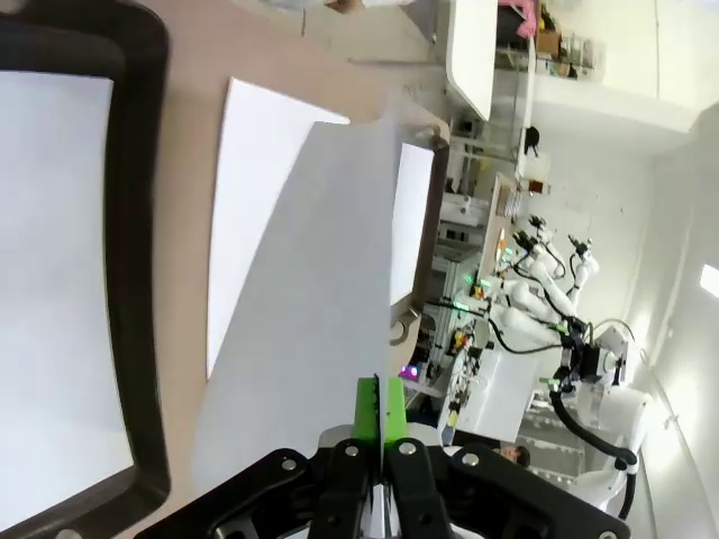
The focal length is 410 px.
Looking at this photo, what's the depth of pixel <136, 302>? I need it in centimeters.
about 25.4cm
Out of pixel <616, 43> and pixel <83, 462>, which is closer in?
pixel <83, 462>
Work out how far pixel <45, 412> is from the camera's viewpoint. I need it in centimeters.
about 20.6cm
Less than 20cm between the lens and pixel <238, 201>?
no
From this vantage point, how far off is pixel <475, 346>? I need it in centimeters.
about 268.9cm
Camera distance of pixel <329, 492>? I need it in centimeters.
about 8.3cm
